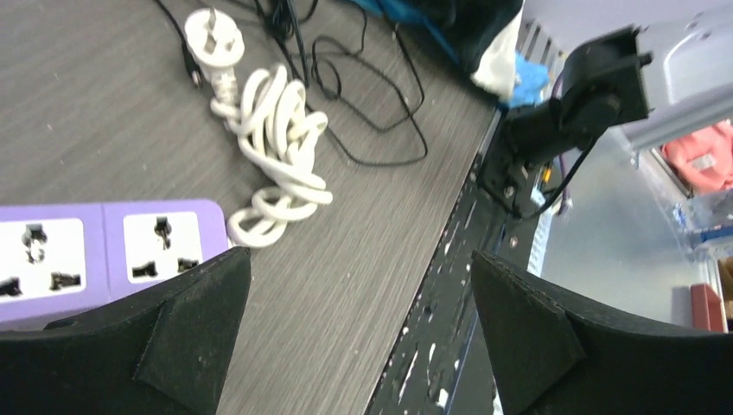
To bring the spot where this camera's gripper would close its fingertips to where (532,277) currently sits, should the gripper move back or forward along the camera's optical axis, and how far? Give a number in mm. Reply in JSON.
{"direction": "back", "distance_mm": 44}

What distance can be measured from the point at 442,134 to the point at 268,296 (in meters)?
0.25

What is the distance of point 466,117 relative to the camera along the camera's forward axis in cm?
42.2

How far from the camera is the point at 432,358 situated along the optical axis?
0.945 feet

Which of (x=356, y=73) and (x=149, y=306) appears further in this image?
(x=356, y=73)

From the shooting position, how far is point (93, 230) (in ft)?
0.56

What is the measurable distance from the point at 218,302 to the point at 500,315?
0.286ft

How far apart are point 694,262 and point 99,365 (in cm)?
88.1

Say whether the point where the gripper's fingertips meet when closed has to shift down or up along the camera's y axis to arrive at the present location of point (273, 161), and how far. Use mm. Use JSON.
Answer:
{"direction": "up", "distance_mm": 47}

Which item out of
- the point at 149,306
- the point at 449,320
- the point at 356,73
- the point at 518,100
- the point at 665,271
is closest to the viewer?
the point at 149,306

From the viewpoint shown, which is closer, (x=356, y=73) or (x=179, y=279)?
(x=179, y=279)

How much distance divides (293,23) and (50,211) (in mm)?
222

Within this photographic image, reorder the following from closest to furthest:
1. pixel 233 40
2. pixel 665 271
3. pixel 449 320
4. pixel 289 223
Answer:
pixel 233 40, pixel 289 223, pixel 449 320, pixel 665 271

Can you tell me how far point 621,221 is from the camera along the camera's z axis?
0.56 meters

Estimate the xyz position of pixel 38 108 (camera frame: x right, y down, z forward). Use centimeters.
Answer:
(-17.9, -5.5, 20.1)

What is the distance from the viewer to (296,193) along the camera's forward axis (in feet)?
0.75

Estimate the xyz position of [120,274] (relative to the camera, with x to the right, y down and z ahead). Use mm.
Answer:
(-114, 30, 172)

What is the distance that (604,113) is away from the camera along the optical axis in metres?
0.34

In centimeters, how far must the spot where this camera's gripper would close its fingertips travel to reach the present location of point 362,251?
13.8

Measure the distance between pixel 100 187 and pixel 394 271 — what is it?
0.20m

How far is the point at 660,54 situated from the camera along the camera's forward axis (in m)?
0.30

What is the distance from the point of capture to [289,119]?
9.55 inches

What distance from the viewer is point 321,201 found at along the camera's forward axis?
9.19 inches

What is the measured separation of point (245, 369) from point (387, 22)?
358 mm

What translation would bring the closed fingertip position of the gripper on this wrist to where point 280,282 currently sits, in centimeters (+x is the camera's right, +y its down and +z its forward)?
(-5.4, 2.9, 9.4)

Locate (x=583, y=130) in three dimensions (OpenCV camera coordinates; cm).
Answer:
(21.1, -7.7, 36.0)
